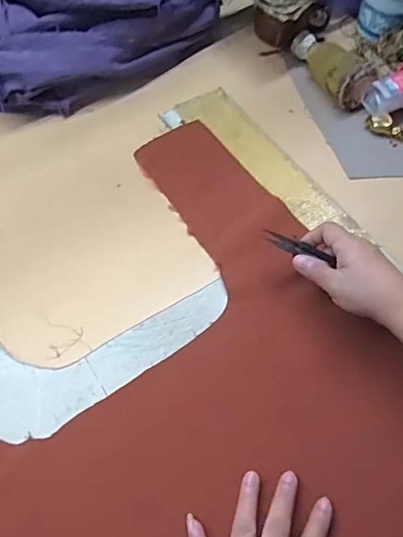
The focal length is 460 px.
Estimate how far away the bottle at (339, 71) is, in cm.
59.0
